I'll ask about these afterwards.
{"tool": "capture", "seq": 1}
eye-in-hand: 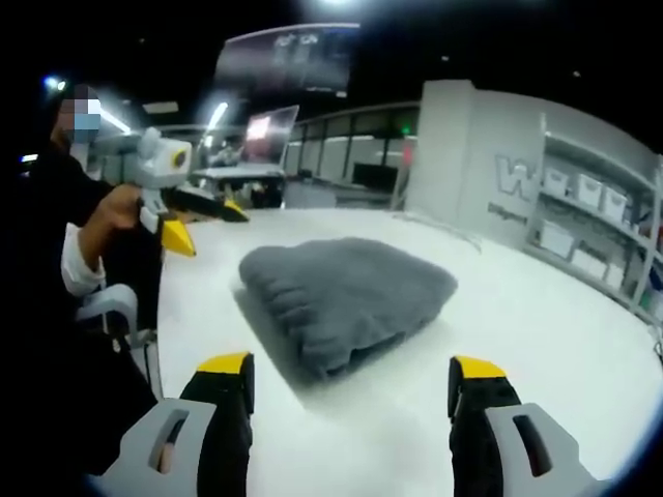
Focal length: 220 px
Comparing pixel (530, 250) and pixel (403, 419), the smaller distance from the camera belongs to pixel (403, 419).
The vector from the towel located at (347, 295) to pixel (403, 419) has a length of 10.6 centimeters.
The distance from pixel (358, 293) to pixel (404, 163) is 290.2 centimeters.
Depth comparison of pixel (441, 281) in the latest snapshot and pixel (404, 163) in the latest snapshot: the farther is pixel (404, 163) in the latest snapshot.
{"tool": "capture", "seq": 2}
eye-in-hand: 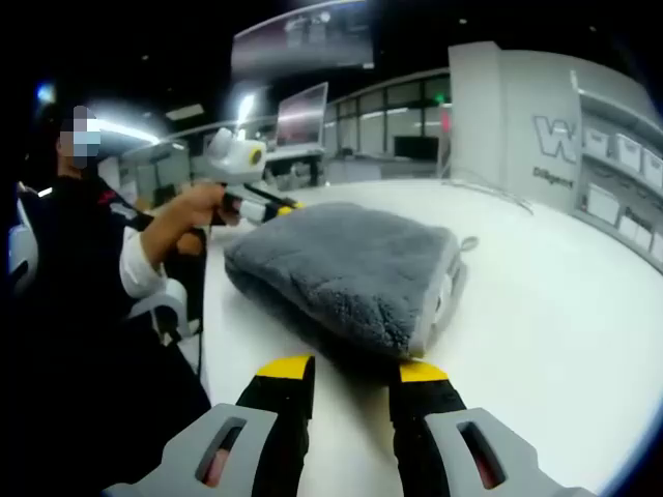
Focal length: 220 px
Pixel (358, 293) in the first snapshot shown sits 17.3 centimeters from the camera.
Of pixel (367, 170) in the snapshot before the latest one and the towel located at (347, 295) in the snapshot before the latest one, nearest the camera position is the towel located at (347, 295) in the snapshot before the latest one.
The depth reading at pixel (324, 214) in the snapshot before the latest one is 75.3 centimeters.
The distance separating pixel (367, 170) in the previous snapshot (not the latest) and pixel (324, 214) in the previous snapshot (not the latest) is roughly 316.6 centimeters.
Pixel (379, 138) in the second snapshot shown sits 395.8 centimeters from the camera.
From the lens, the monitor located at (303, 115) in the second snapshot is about 68.2 centimeters away.
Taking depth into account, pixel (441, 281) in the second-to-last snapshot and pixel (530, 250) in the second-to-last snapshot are 212.9 centimeters apart.
